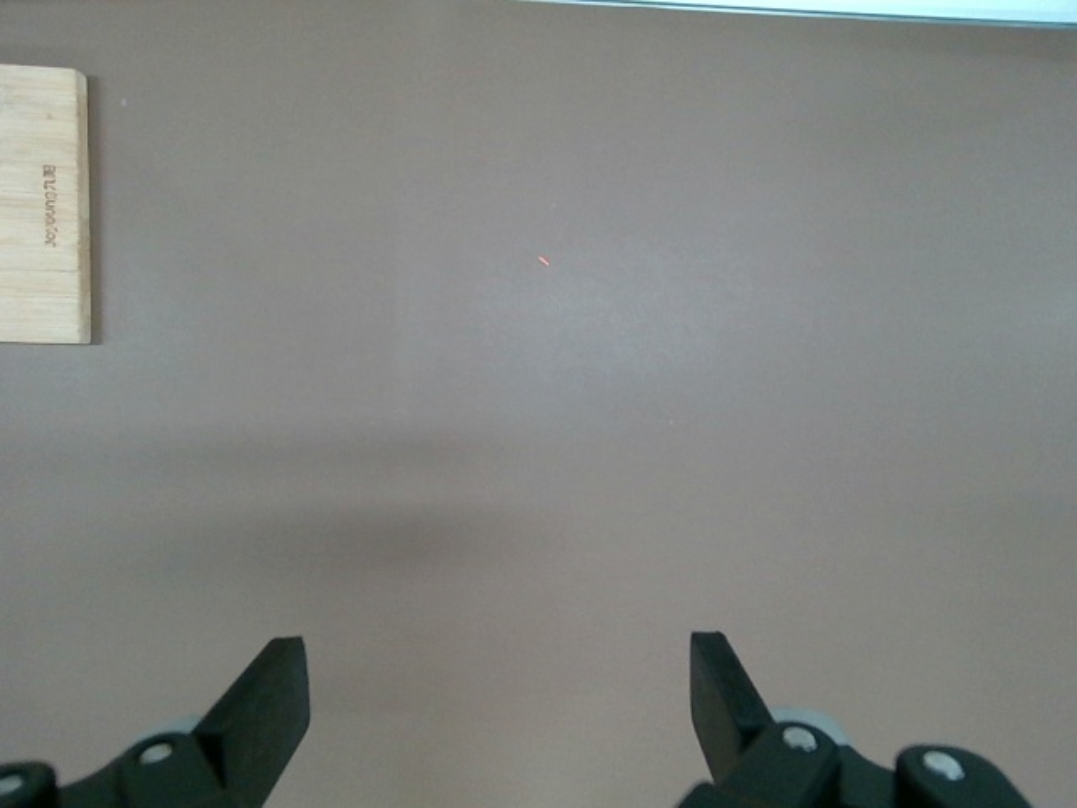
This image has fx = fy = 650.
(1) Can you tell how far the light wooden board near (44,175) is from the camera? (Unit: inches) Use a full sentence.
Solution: From where the picture was taken, the light wooden board near (44,175) is about 22.1 in away.
